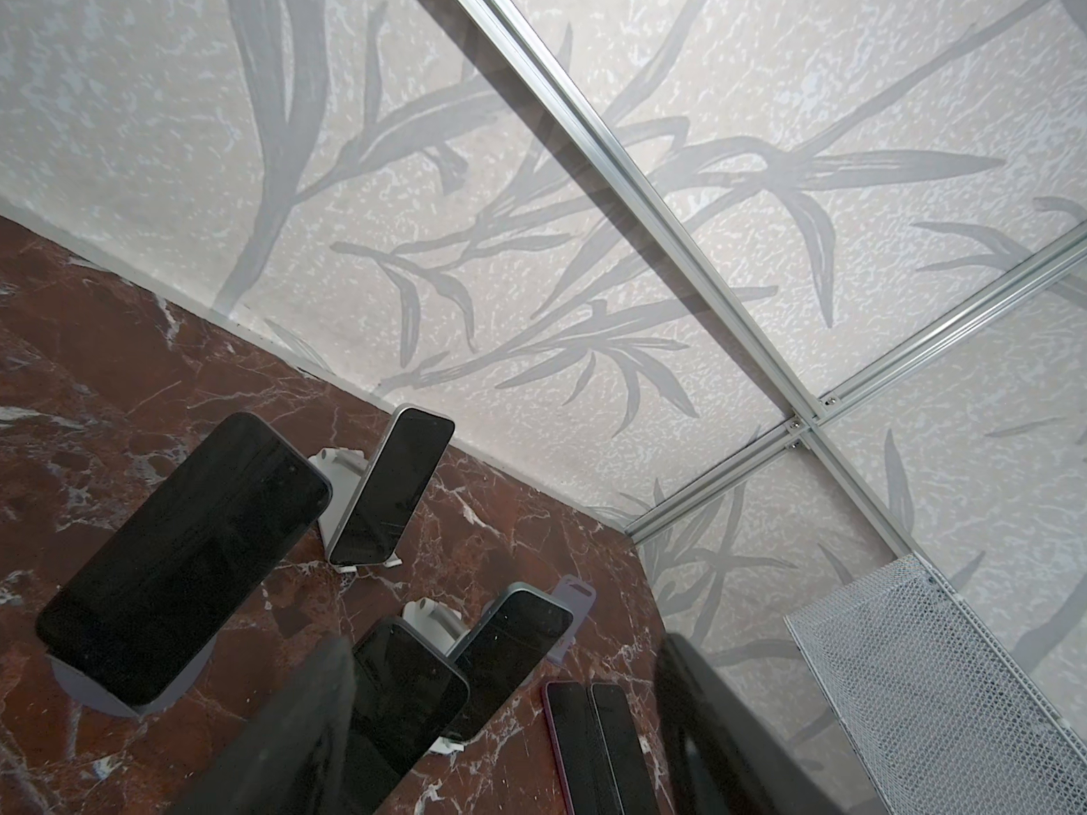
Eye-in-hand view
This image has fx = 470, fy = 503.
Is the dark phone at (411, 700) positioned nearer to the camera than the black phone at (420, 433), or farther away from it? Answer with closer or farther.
closer
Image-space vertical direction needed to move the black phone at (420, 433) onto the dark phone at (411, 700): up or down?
down
